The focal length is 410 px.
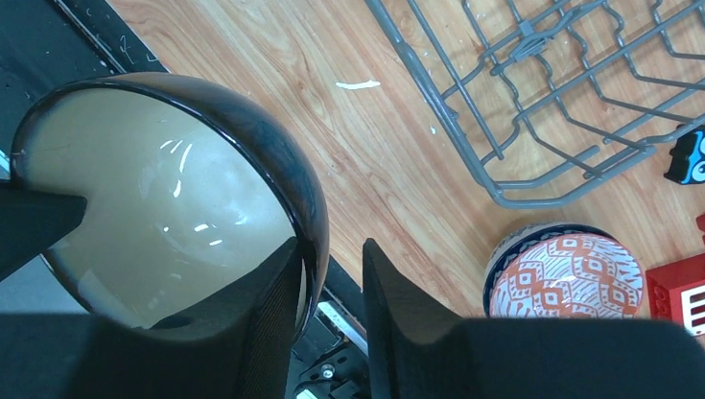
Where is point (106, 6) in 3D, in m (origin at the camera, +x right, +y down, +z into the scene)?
(-0.181, -0.143, 0.297)

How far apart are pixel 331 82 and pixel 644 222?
309 mm

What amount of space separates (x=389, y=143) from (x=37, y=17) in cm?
28.0

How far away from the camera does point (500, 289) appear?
31.6cm

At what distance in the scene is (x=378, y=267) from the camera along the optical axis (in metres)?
0.110

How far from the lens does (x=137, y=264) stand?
18.6 centimetres

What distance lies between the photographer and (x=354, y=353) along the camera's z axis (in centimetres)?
42.1

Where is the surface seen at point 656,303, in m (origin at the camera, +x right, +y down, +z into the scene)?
(0.292, 0.100, 0.398)

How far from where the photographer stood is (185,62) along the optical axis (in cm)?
31.2

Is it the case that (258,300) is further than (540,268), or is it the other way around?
(540,268)

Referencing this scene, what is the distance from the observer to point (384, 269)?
10.8 cm

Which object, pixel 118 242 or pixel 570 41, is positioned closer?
pixel 118 242

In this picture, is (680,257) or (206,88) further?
(680,257)

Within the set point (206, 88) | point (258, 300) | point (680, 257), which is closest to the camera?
point (258, 300)

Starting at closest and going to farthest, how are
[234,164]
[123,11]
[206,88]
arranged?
[206,88], [234,164], [123,11]

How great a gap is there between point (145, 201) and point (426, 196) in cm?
23.8

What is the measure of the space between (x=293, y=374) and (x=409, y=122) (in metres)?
0.281

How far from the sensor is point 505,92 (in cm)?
32.9

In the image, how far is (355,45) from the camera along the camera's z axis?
31.1 centimetres

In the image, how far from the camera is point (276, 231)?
0.576ft

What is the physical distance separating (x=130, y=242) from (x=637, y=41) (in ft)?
1.184

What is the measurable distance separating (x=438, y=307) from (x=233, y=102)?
91mm

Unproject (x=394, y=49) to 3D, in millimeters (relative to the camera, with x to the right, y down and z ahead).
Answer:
(32, -114, 312)
